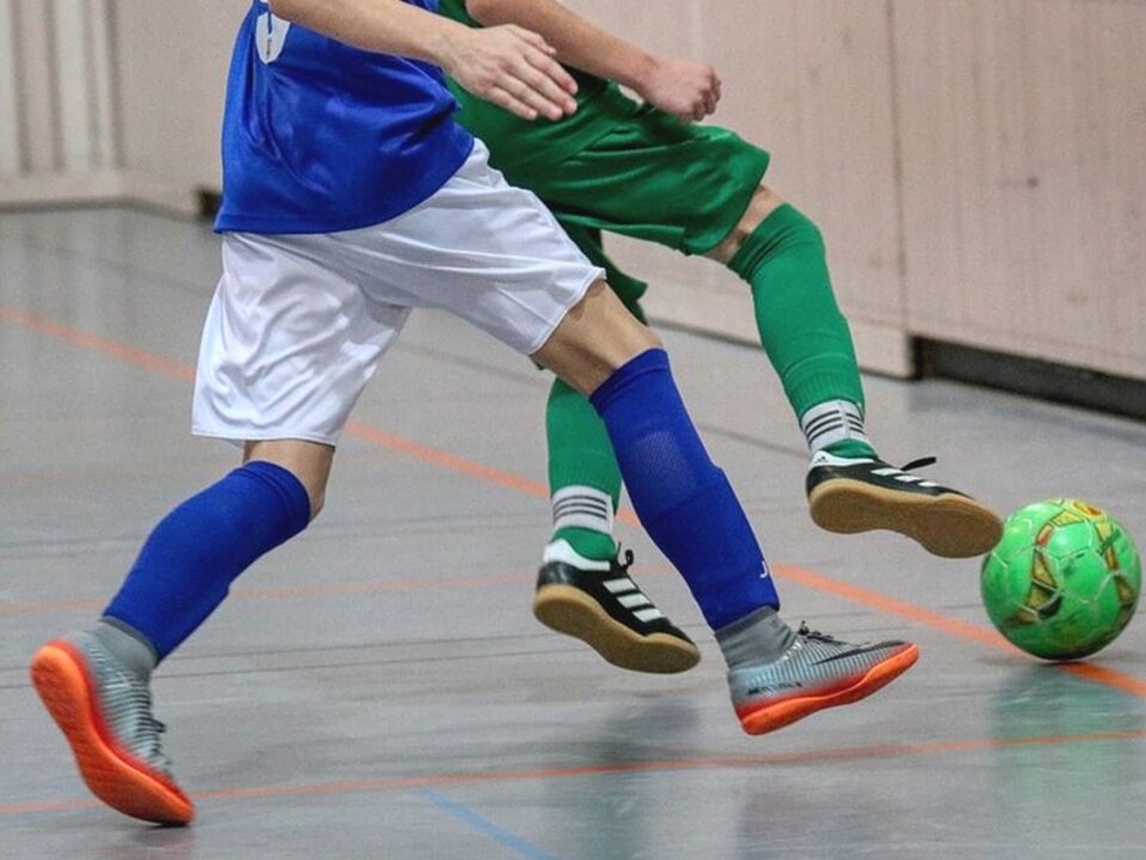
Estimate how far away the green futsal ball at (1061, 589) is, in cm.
947.7
